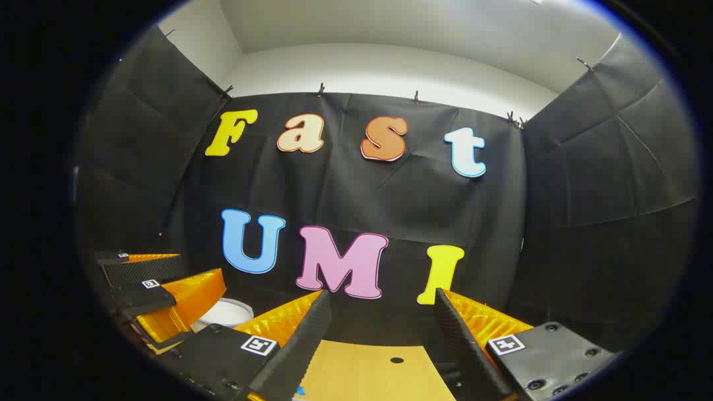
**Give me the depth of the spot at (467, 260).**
28.8 inches.

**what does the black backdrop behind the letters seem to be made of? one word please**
fabric

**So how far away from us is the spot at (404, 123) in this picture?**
33.5 inches.

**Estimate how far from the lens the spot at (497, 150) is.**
31.2 inches.

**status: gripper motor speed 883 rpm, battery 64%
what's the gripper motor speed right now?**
the gripper motor speed is 883 rpm.

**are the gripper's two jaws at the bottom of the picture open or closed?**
they're open, with a gap between them.

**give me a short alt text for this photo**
colorful letters on a black backdrop, seen past gripper jaws

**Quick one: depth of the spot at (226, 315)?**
18.2 inches.

